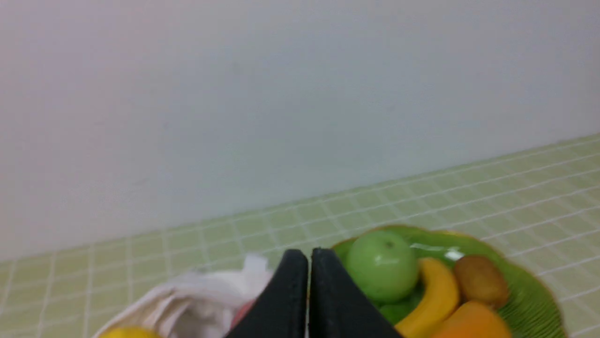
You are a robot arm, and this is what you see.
[INFO] the surface at <139, 312> distance to camera: 37.3 centimeters
[INFO] the surface at <460, 123> distance to camera: 69.0 centimeters
[INFO] the surface at <384, 82> distance to camera: 59.9 centimeters
[INFO] the surface at <564, 241> distance to camera: 55.2 centimeters
